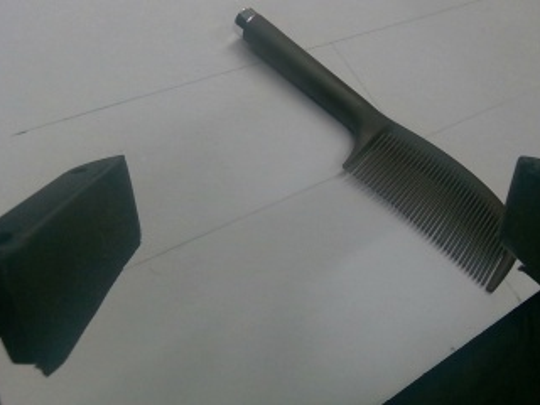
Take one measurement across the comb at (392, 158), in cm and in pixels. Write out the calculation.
True span ~ 21.2 cm
Edges: (243, 32), (513, 261)
Span in the image = sqrt((513 - 243)**2 + (261 - 32)**2) = 354 px
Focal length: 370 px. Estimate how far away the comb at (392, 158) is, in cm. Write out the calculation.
Distance from the camera = focal length * true span / span in the image = 370 * 21.2 / 354 = 22.2 cm
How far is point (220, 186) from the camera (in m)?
0.197
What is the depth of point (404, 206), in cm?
20.8
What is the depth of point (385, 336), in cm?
17.7
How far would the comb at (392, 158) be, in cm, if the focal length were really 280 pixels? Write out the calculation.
Distance from the camera = focal length * true span / span in the image = 280 * 21.2 / 354 = 16.8 cm
